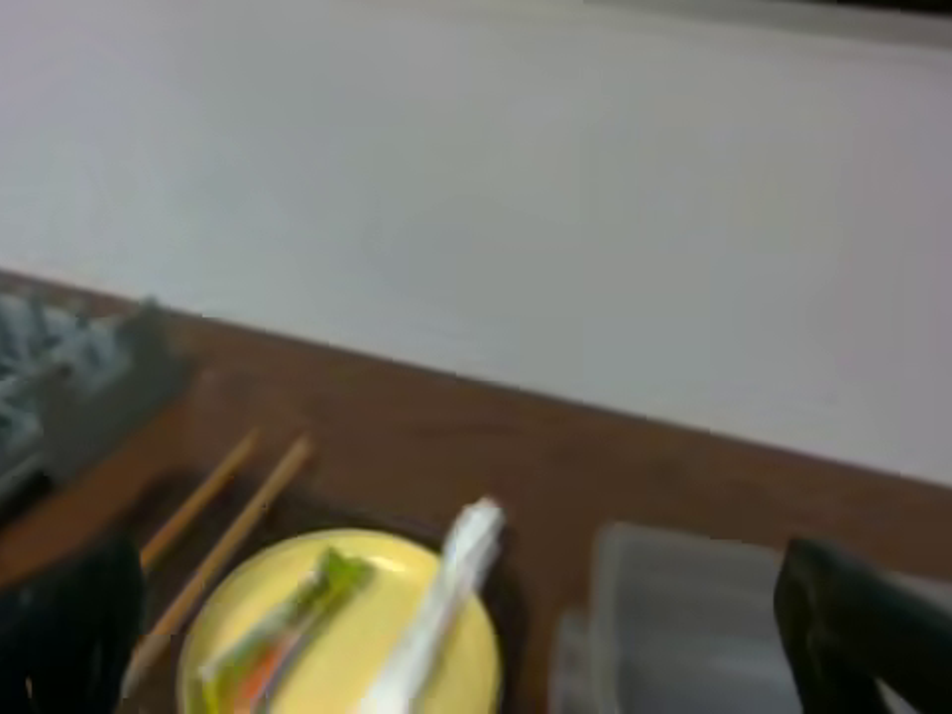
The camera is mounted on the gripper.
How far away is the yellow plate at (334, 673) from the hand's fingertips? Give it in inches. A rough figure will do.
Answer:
Estimated at 13 in.
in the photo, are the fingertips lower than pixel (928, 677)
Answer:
No.
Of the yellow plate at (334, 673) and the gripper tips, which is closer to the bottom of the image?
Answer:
The yellow plate at (334, 673) is nearer the bottom of the image than the gripper tips.
